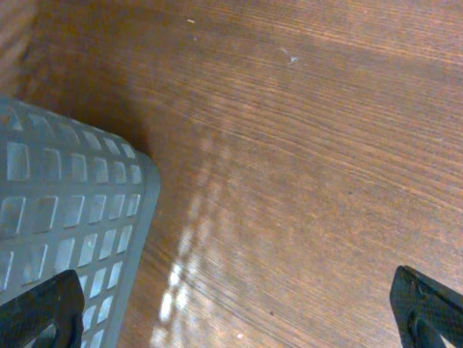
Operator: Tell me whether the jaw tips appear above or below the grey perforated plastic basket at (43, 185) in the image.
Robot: Below.
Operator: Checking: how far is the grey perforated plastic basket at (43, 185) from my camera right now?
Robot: 7.8 inches.
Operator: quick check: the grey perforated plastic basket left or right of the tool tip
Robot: Left.
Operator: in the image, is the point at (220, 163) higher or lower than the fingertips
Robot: Higher.
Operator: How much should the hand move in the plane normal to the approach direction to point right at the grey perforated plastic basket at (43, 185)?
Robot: Left by 4.9 inches and down by 0.8 inches.
